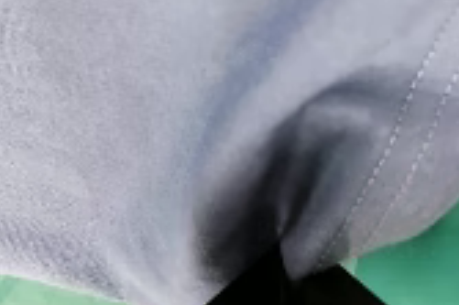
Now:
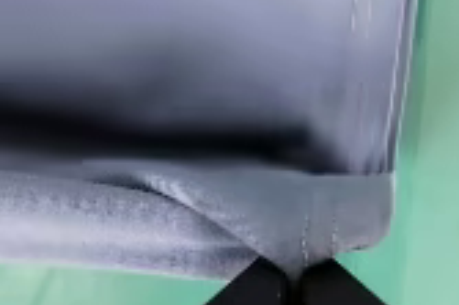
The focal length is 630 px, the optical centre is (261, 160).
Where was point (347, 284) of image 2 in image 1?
on the gripper
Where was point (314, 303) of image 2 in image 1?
on the gripper
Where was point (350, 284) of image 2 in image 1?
on the gripper
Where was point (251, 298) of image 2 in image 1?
on the gripper
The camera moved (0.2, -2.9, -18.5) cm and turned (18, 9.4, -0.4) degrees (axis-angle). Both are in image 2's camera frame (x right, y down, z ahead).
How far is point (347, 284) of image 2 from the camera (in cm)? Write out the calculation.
Same point in image 1: it moves with the camera, so can't triangulate
Estimated depth: about 13.8 cm
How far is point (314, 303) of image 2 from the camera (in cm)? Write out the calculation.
Same point in image 1: it moves with the camera, so can't triangulate
Estimated depth: about 13.0 cm
